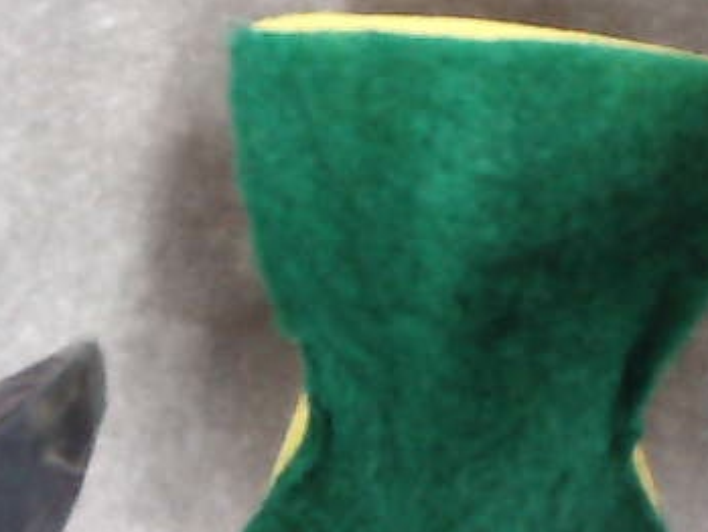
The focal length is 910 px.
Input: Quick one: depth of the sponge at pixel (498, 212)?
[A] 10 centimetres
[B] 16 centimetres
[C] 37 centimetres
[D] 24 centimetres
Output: [A]
